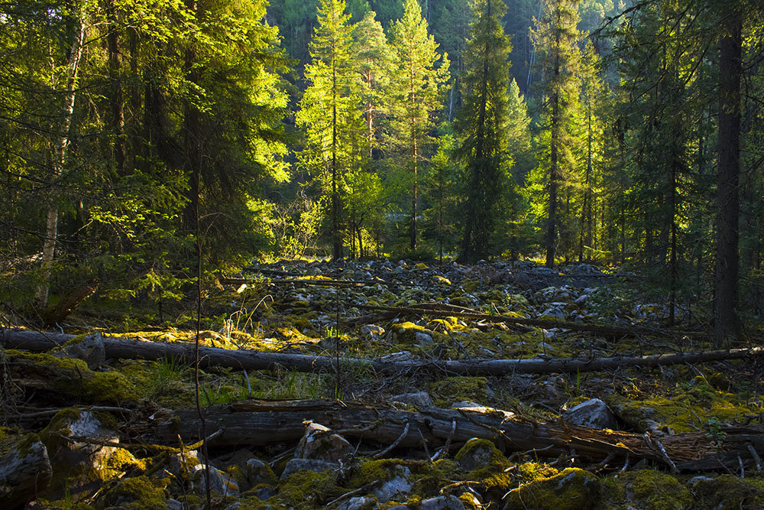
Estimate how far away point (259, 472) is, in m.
2.643
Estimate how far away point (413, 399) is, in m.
3.783
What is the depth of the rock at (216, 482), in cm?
245.9
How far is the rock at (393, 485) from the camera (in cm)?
241.6
